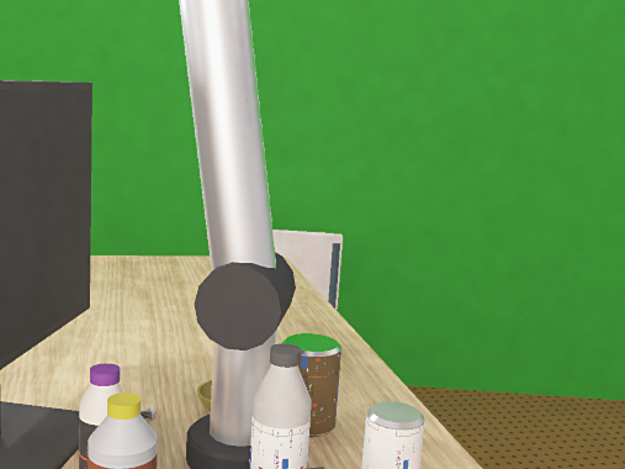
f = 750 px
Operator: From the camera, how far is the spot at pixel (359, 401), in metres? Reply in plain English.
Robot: The spot at pixel (359, 401) has a depth from the camera of 1.03 m.
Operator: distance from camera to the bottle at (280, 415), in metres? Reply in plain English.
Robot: The bottle at (280, 415) has a depth from the camera of 0.71 m.
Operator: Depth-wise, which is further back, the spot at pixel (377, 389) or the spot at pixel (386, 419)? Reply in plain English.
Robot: Of the pair the spot at pixel (377, 389) and the spot at pixel (386, 419), the one farther out is the spot at pixel (377, 389).
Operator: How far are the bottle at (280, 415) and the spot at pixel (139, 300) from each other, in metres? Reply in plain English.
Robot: The real-world distance between the bottle at (280, 415) and the spot at pixel (139, 300) is approximately 0.77 m.
